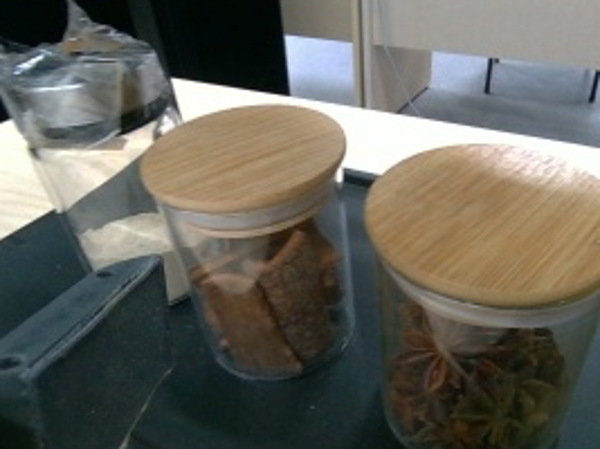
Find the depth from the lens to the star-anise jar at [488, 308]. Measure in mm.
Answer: Around 106 mm
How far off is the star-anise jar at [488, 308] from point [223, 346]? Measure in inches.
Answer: Around 4.5 in
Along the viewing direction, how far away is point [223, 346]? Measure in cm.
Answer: Around 19.1 cm
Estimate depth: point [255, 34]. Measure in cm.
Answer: Around 133.6 cm
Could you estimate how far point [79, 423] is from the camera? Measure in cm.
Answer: Around 6.0 cm
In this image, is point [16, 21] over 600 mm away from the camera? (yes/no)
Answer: Yes
